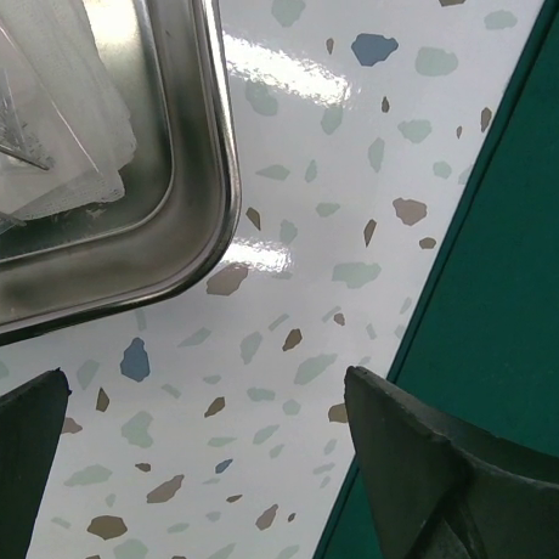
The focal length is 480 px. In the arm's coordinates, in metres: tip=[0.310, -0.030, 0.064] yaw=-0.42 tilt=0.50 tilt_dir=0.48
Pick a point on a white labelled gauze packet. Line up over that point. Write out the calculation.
White labelled gauze packet: at (52, 43)
Going straight down, the gripper lands at: (169, 301)
Offset right in the image ≈ -0.032 m
Offset up in the image ≈ 0.092 m
Image right, in the arm's axes = (cos(yaw), sin(yaw)) = (cos(-0.42), sin(-0.42)) = (0.913, -0.408)
Image up, in the arm's axes = (-sin(yaw), cos(yaw)) = (0.408, 0.913)
Move = offset right × image right + offset up × image up = -0.032 × (0.913, -0.408) + 0.092 × (0.408, 0.913) = (0.008, 0.097) m
Target = tip + move = (0.310, -0.030) + (0.008, 0.097) = (0.318, 0.067) m
Length of the move = √(0.008² + 0.097²) = 0.097 m
Lined up before moving (within 0.02 m)? 0.097 ≥ 0.02, so no
